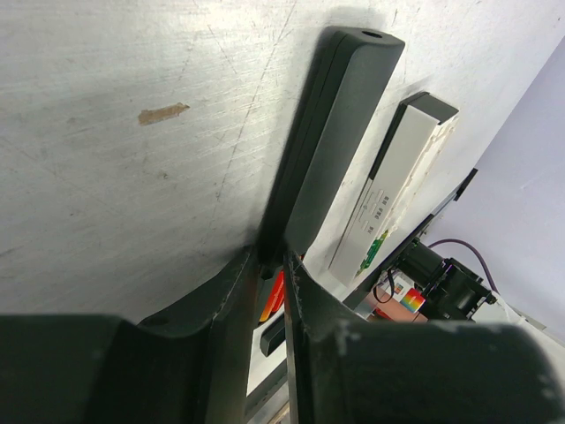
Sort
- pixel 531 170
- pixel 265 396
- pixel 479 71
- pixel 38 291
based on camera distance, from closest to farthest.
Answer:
pixel 38 291
pixel 479 71
pixel 265 396
pixel 531 170

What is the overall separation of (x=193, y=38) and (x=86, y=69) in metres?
0.02

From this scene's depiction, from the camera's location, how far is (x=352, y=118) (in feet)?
0.40

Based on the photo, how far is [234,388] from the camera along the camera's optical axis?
88 mm

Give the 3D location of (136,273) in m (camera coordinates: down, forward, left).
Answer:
(0.017, 0.102, 0.042)

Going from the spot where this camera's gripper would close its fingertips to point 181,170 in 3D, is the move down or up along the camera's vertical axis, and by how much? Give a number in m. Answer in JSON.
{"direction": "up", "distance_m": 0.029}

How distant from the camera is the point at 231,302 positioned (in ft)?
0.28

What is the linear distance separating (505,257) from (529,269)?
52 millimetres

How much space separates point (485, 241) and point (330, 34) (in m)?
0.86

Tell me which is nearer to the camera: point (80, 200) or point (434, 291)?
point (80, 200)

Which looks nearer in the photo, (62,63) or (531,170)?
(62,63)

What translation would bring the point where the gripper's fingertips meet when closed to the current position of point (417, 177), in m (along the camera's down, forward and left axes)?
(-0.040, 0.058, -0.087)

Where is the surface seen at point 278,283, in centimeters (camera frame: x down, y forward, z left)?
(3.2, 16.7, 0.1)

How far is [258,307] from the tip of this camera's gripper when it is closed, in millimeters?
36

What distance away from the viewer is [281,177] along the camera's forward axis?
0.13 metres

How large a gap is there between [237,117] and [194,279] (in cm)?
6.5

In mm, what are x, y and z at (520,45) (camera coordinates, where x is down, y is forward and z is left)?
(-162, 326, -228)

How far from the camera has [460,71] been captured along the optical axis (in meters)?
0.23

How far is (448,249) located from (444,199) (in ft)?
0.93

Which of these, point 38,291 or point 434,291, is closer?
point 38,291

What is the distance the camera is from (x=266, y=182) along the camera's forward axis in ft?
0.41

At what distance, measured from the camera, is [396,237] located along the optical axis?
0.47 meters

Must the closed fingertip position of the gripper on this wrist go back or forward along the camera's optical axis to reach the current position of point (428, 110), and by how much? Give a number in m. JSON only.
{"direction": "forward", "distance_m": 0.026}

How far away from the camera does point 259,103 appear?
0.10m

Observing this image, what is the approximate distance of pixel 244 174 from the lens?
113 millimetres

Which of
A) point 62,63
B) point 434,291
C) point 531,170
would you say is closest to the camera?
point 62,63

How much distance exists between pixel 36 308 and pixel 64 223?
0.082 ft
